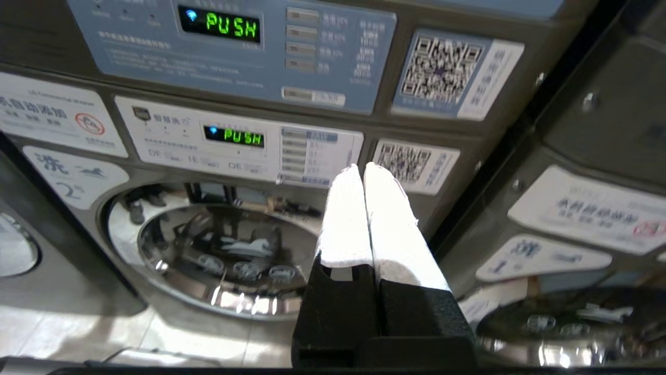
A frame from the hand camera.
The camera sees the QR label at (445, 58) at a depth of 12 inches.
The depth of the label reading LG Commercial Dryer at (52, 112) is 16 inches.
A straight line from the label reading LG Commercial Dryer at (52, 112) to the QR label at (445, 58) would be 18 inches long.
